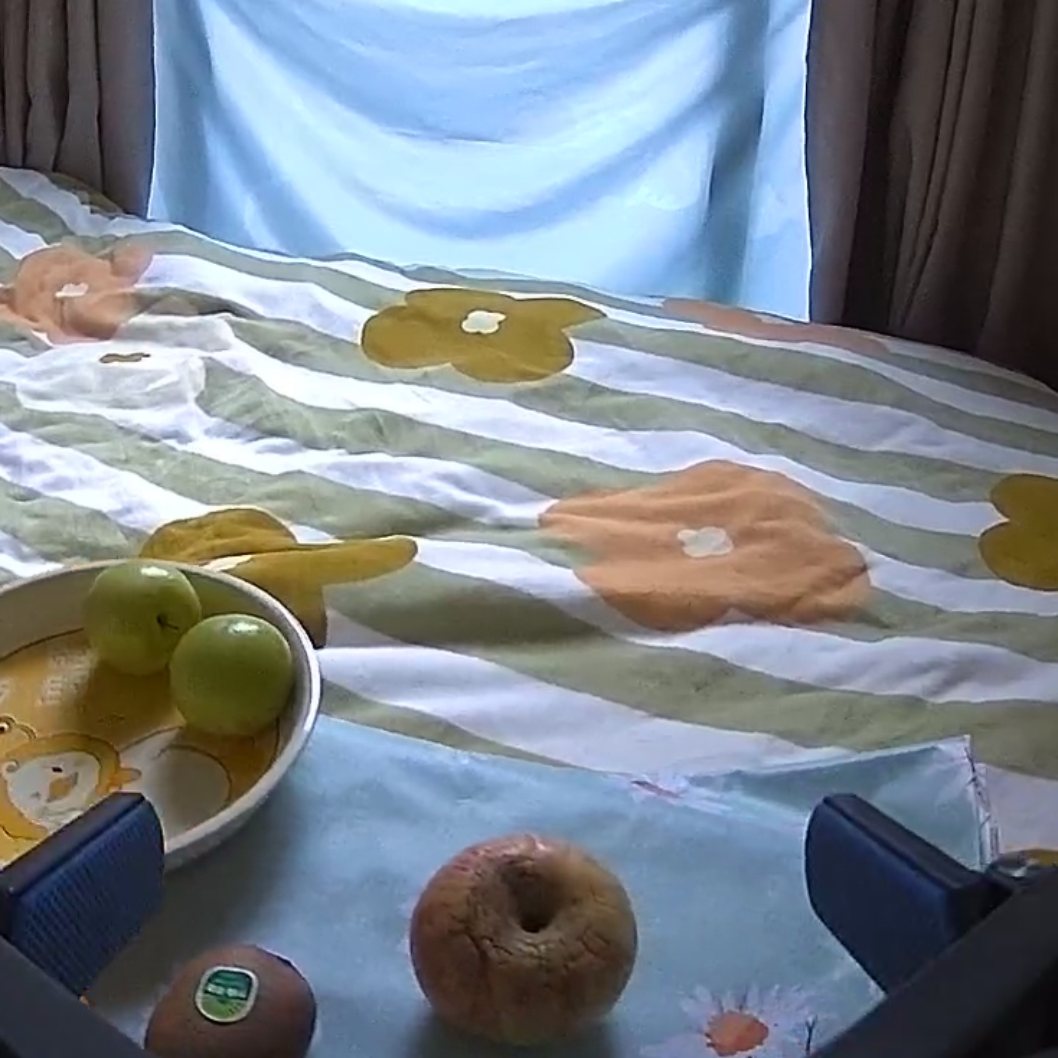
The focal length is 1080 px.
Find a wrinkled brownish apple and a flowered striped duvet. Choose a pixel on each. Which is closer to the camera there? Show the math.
Wrinkled brownish apple: at (523, 937), depth: about 31.3 cm
Flowered striped duvet: at (555, 521), depth: about 93.8 cm
Compare the depths: 31.3 < 93.8
Answer: wrinkled brownish apple
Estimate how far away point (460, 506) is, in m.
0.963
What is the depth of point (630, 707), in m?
0.745
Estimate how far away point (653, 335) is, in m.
1.240
